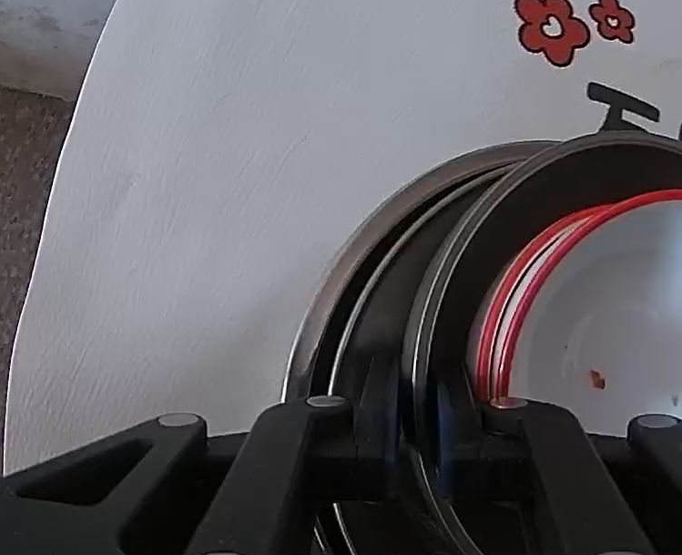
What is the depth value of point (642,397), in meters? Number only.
0.165
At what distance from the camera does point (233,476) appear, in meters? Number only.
0.082
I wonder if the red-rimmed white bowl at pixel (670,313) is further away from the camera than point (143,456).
yes
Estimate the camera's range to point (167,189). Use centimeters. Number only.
19.9
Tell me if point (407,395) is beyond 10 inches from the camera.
no
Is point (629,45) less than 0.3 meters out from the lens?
yes
